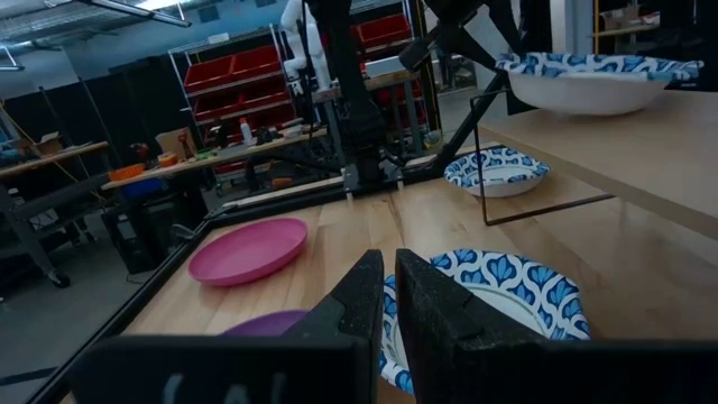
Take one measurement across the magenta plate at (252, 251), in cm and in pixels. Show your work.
Actual size ≈ 18.6 cm
Edges: (189, 273), (306, 234)
Size in the image = √((306 - 189)² + (273 - 234)²) = 123 px
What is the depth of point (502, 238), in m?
0.478
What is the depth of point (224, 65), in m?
4.001
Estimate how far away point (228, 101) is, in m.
4.041
